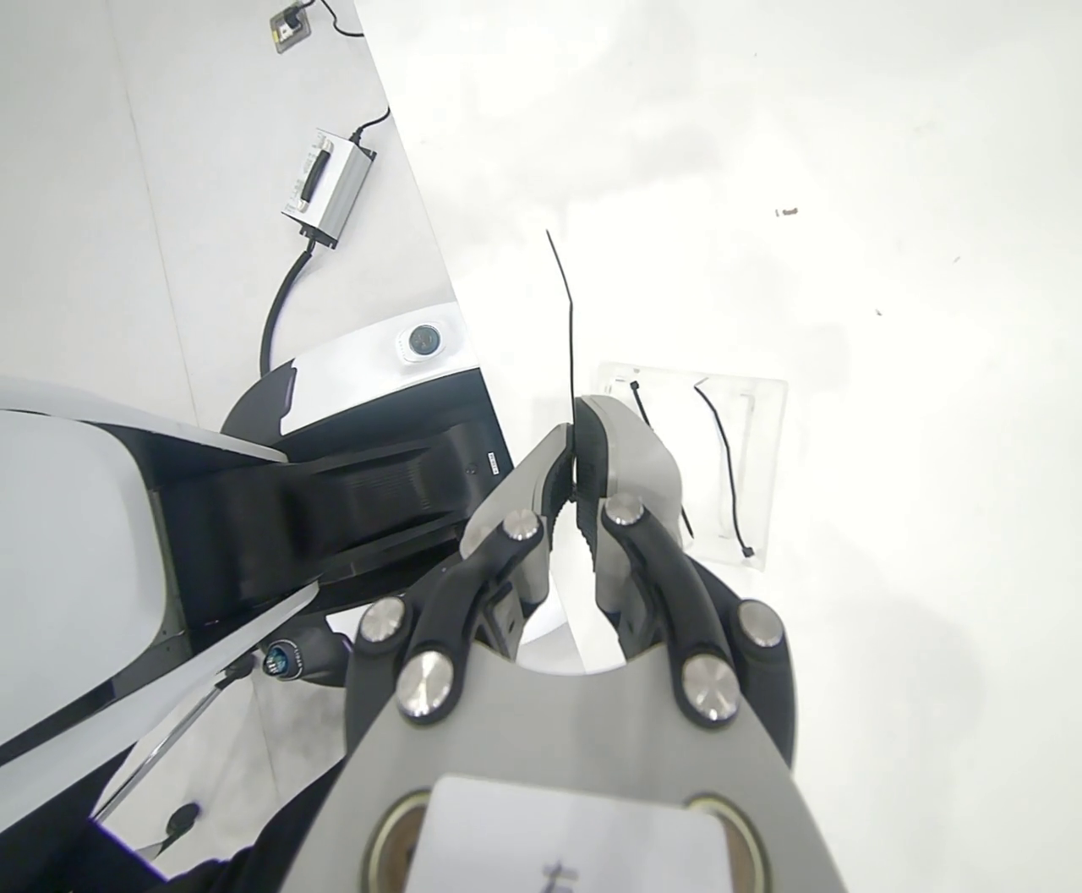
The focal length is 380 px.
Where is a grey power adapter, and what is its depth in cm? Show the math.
Position in the image: (336, 168)
Edge pixels: (305, 237), (348, 139)
Size in pixels = sqrt((348 - 305)^2 + (237 - 139)^2) = 107 px
Real size: about 28.0 cm
Depth = focal length * real size / size in pixels = 380 * 28.0 / 107 = 99.4 cm
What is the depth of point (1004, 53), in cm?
20.3
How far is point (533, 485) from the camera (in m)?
0.101
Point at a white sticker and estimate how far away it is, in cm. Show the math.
Position in the image: (486, 835)
Edge pixels: (421, 834), (724, 834)
Size in pixels = 724 - 421 = 303 px
Real size: about 3.5 cm
Depth = focal length * real size / size in pixels = 380 * 3.5 / 303 = 4.4 cm
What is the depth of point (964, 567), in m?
0.198
